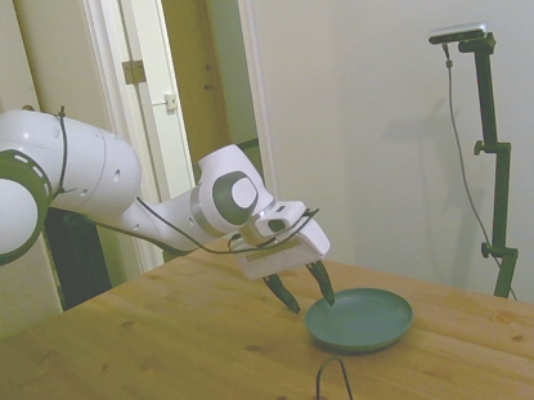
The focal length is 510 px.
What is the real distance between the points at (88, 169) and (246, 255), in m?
0.437
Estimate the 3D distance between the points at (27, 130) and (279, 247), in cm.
48.8
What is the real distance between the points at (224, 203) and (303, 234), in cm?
15.6
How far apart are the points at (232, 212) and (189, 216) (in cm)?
7.1
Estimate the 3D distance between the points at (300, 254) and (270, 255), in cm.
6.5
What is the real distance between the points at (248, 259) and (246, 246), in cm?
3.1
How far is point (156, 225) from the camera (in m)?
0.807
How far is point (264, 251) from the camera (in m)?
0.934
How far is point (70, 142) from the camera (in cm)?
56.4
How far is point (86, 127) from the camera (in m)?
0.596
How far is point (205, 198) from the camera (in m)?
0.788
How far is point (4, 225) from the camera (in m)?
0.446
